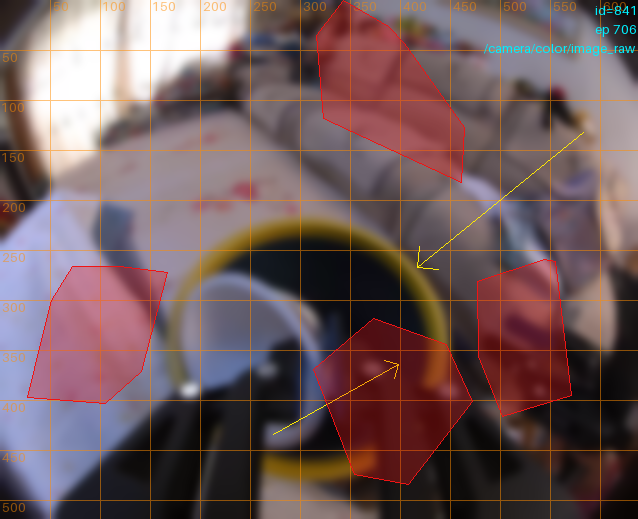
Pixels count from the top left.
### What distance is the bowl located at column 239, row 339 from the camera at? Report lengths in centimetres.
I'd say 12.8 cm.

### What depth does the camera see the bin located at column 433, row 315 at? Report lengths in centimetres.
About 20.3 cm from the camera.

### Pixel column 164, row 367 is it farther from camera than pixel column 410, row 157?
no

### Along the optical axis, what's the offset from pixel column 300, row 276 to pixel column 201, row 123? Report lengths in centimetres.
128.2 cm more distance.

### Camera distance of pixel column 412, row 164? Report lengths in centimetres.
Estimated at 82.4 cm.

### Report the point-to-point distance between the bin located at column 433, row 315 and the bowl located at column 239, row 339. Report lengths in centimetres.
Best guess: 16.6 cm.

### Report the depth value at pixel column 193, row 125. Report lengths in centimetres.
154.0 cm from the camera.

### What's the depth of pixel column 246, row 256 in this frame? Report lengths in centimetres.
Roughly 23.7 cm.

